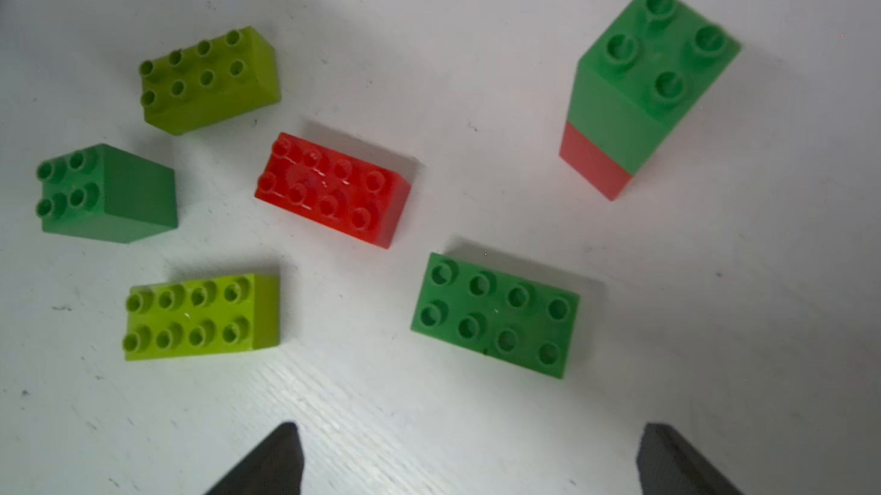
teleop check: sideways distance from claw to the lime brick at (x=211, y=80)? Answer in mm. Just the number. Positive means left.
+130
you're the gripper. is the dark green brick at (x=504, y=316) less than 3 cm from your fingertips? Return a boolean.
false
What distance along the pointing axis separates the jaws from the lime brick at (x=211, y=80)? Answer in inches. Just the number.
5.7
